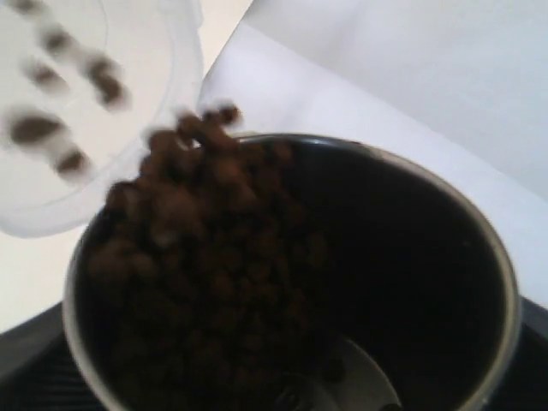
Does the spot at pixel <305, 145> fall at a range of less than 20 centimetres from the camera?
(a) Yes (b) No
a
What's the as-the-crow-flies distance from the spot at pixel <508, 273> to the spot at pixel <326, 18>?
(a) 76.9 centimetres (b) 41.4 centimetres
b
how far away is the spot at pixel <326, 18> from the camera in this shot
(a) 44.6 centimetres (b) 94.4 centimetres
a
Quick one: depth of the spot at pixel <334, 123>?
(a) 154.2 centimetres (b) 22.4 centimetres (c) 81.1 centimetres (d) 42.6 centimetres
d
